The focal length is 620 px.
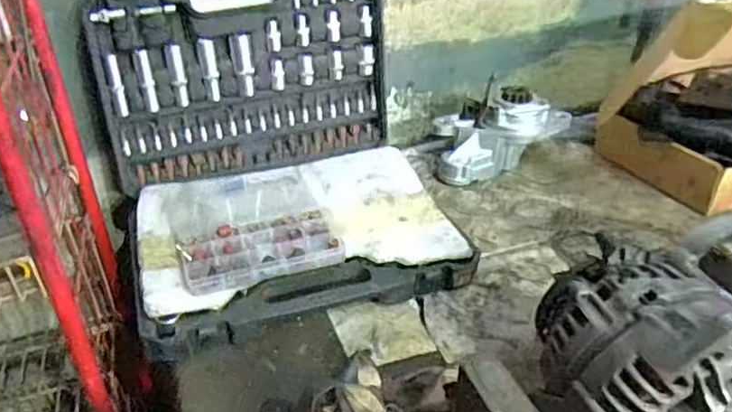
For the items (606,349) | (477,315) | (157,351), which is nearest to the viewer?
(606,349)

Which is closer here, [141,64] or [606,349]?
[606,349]

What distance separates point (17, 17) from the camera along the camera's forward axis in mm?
660

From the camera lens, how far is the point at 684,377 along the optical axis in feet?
1.431

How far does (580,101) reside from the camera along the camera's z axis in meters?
1.134

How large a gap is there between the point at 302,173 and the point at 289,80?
13.2 cm

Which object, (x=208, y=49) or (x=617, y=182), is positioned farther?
(x=617, y=182)

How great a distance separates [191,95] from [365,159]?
0.819 feet

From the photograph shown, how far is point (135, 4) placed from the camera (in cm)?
72.4

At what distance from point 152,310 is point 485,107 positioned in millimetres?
550

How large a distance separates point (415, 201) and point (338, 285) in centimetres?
16.9

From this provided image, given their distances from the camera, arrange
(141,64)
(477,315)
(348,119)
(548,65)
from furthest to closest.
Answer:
1. (548,65)
2. (348,119)
3. (141,64)
4. (477,315)

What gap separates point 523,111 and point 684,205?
0.238m

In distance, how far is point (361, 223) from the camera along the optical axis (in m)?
0.729

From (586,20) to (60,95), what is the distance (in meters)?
0.831

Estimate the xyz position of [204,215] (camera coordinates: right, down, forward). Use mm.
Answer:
(-200, 12, 744)

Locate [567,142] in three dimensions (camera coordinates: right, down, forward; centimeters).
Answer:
(31.6, -10.1, 101.4)

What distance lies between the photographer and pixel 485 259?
75.5 cm

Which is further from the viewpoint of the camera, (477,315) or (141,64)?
(141,64)

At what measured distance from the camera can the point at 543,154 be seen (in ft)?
3.233

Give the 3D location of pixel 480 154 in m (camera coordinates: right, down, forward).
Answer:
(0.162, -0.073, 0.904)

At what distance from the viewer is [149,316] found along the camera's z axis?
0.597 metres

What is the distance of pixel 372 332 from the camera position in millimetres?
650
